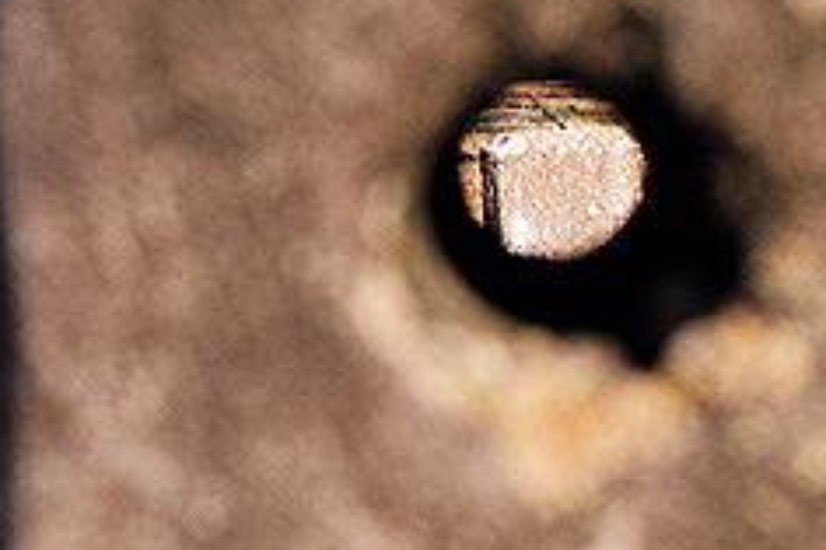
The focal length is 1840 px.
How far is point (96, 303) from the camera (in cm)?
55.8
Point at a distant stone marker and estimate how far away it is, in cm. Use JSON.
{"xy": [551, 173], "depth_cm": 167.4}
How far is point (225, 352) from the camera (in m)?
0.56
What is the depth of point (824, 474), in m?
0.55
